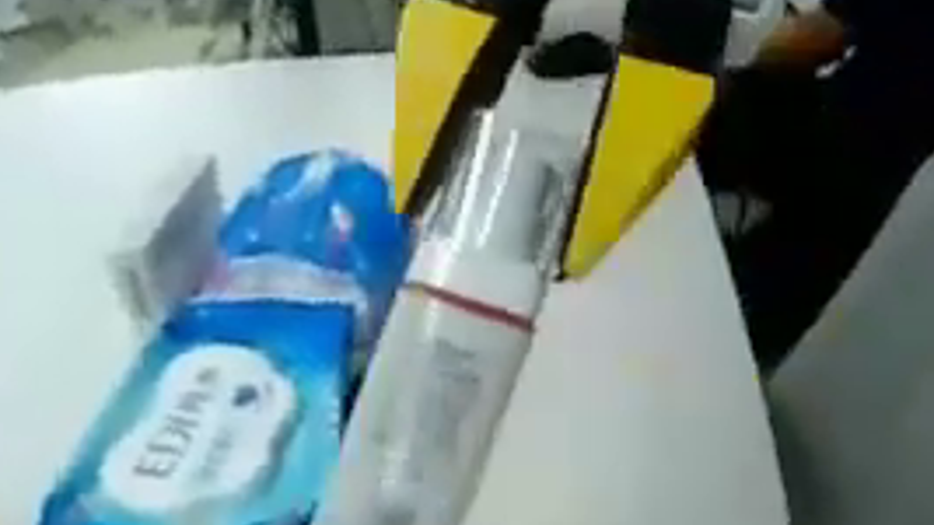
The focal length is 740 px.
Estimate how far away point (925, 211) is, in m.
0.275
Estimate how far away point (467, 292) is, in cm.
14.1
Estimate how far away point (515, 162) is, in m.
0.146
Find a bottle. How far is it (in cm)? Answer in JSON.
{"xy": [460, 323], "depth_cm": 14.0}
